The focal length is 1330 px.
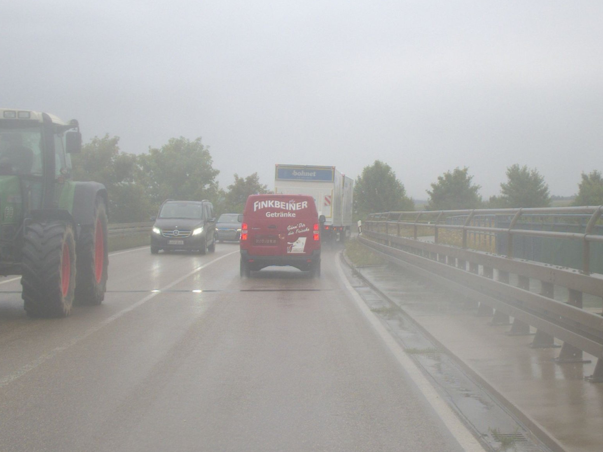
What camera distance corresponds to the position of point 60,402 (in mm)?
9990

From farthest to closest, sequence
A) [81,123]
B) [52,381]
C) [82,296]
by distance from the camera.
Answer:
[81,123] > [82,296] > [52,381]

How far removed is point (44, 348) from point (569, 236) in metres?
14.0

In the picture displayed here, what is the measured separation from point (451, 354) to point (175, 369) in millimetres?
3112

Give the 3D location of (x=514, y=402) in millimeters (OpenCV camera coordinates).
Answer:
(1567, 1294, 9804)

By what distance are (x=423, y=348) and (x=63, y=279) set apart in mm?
6556

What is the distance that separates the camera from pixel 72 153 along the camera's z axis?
20.4 m

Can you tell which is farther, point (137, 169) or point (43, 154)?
point (137, 169)

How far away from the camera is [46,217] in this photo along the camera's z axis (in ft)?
66.7

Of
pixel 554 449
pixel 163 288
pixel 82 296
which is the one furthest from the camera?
pixel 163 288

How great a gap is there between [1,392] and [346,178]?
149 ft

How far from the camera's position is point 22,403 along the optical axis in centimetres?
1000

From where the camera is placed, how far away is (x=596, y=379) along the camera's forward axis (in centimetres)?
1061

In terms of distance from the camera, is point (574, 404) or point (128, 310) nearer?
point (574, 404)

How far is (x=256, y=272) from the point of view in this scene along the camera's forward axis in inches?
1158

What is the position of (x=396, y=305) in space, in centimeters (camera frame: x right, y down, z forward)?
(140, 116, 1956)

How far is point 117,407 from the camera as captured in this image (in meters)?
9.82

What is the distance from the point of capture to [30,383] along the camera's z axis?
1090 cm

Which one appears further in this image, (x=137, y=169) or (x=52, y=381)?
(x=137, y=169)

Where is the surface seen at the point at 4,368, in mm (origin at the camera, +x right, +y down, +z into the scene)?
(-2677, 1274, 12017)

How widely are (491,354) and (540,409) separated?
3.53 meters

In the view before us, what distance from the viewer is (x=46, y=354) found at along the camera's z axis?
13.2 meters

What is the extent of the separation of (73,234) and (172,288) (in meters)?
5.69
